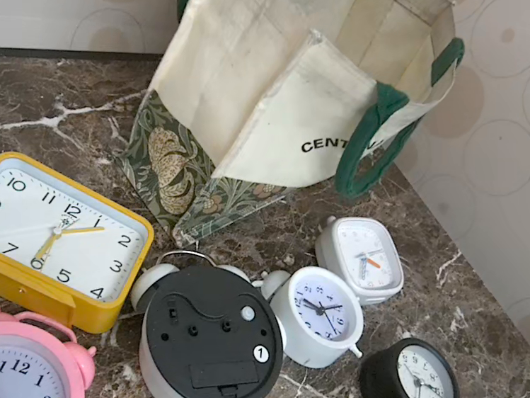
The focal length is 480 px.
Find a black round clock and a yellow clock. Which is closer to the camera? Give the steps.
Black round clock: at (411, 389), depth ≈ 44.8 cm
Yellow clock: at (43, 241), depth ≈ 38.8 cm
Depths: 38.8 < 44.8
Answer: yellow clock
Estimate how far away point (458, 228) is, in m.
0.763
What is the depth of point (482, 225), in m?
0.733
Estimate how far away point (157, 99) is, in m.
0.458
